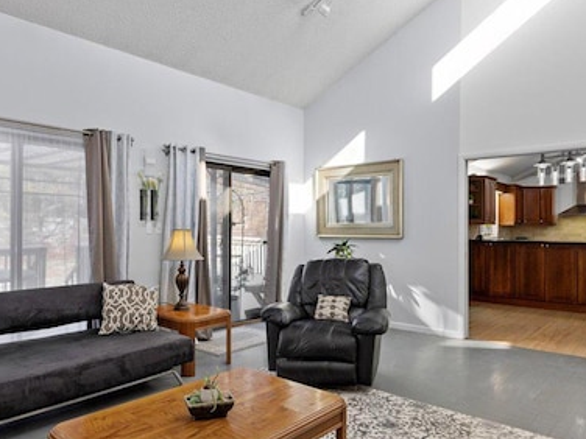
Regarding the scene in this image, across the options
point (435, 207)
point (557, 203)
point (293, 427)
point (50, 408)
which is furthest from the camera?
point (557, 203)

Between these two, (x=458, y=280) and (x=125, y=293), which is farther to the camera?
(x=458, y=280)

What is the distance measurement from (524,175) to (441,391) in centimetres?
617

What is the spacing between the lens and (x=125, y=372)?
3179 millimetres

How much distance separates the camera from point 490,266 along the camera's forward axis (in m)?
8.16

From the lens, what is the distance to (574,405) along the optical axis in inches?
140

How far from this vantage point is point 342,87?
21.8ft

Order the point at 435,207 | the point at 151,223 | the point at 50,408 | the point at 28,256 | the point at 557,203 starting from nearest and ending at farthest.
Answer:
1. the point at 50,408
2. the point at 28,256
3. the point at 151,223
4. the point at 435,207
5. the point at 557,203

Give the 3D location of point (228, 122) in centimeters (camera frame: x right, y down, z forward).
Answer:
(-83, -121, 583)

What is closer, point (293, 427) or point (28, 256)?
point (293, 427)

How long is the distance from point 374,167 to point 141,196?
3.08 m

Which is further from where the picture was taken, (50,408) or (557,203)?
(557,203)

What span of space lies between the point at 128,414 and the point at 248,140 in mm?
4439

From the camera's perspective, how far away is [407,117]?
239 inches

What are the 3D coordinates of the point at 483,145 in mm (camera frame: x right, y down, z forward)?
(2092, -814, 5496)

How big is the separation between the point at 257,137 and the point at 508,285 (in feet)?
15.7

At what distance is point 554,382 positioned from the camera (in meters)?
4.08

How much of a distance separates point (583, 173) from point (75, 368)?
7112 millimetres

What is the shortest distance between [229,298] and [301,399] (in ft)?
12.2

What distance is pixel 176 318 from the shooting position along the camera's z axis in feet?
13.3

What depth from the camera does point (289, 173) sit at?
6.76 m

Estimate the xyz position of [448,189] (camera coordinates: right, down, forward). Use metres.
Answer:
(1.79, -0.35, 5.74)

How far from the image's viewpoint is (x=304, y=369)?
3.59 m
